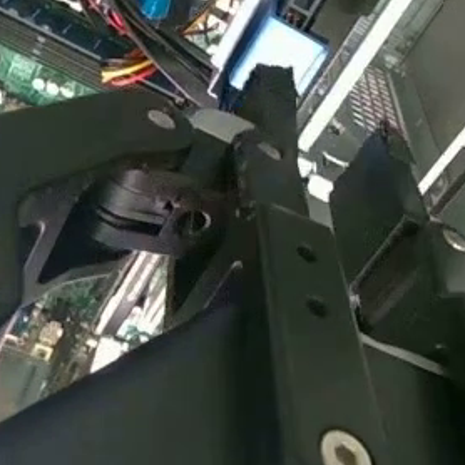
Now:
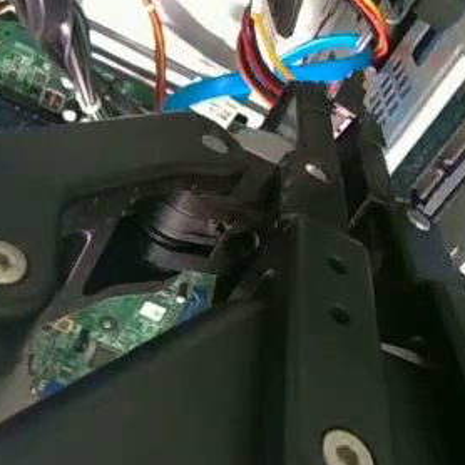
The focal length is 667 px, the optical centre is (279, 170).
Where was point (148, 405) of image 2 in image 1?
on the gripper
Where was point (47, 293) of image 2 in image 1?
on the gripper
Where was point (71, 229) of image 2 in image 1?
on the gripper
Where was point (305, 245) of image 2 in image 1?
on the gripper
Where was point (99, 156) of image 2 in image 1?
on the gripper
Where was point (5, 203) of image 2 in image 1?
on the gripper
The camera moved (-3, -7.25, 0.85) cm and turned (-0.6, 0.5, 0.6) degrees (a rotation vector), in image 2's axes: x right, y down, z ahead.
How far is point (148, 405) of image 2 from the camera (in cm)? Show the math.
In image 1: it moves with the camera, so can't triangulate
Depth by eye: about 6.6 cm
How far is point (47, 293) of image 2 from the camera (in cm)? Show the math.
In image 1: it moves with the camera, so can't triangulate
Depth by eye: about 6.9 cm
